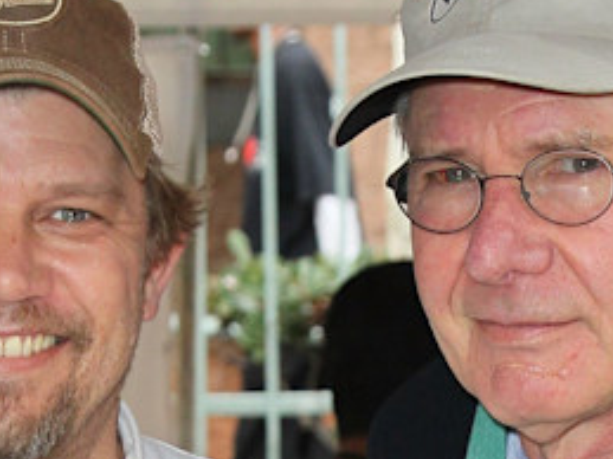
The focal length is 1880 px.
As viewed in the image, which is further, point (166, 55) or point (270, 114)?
point (270, 114)

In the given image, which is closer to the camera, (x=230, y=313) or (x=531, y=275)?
(x=531, y=275)

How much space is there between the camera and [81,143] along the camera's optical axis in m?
2.31

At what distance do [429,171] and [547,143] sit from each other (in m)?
0.16

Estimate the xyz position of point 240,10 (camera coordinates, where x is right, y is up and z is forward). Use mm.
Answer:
(-127, 420, 3622)

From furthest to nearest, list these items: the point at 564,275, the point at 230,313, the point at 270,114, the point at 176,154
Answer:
the point at 230,313
the point at 270,114
the point at 176,154
the point at 564,275

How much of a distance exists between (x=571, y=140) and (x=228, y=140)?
4493 millimetres

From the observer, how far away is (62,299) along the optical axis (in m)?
2.27

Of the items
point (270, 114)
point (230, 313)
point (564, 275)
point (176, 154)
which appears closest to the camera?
point (564, 275)

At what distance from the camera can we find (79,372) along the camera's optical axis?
227 centimetres

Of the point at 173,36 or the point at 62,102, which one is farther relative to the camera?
the point at 173,36

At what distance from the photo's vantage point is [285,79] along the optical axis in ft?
18.0

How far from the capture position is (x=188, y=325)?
156 inches

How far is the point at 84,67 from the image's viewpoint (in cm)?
231

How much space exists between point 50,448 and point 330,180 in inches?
123

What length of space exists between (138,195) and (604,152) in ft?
2.02

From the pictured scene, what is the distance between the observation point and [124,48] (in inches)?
94.1

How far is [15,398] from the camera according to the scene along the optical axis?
7.40 feet

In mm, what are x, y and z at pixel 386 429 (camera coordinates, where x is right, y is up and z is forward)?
(114, -283, 2655)

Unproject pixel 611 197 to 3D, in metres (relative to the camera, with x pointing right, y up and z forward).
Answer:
(0.35, 0.04, 2.13)

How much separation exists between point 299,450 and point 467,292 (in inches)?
127

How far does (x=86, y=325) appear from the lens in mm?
2280

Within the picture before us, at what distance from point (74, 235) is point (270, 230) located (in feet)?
7.89
